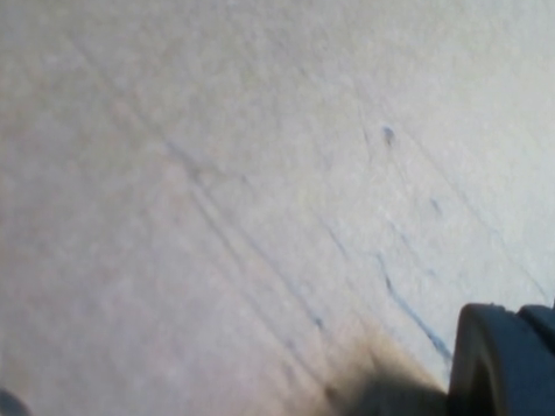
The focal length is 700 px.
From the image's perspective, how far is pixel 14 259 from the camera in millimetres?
77

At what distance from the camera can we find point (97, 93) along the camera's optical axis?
9.4 cm

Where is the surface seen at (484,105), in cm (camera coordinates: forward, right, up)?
(17.1, 4.8, 2.4)

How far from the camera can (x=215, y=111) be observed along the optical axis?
4.27 inches

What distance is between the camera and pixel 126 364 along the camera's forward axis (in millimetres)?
81

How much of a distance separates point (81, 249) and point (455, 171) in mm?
90

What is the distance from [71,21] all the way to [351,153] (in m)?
0.054

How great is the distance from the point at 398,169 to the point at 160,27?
0.173 ft

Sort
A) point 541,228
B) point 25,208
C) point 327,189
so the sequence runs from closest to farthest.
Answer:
point 25,208
point 327,189
point 541,228

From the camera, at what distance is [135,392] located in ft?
0.262

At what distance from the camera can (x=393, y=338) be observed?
0.371 ft

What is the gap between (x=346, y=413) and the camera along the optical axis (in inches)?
3.94

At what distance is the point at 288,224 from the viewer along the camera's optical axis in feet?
0.355

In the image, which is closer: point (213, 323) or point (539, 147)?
point (213, 323)

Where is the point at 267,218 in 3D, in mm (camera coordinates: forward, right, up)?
(106, -1, -2)

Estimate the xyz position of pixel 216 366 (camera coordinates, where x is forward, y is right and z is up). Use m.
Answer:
(0.088, -0.008, -0.020)

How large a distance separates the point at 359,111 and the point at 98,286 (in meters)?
0.070

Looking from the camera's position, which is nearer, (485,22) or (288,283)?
(288,283)

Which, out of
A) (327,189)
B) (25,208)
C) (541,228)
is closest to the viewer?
(25,208)

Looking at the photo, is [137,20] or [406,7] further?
[406,7]

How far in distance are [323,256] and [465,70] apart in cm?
8.3

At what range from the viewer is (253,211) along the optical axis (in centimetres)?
10.4
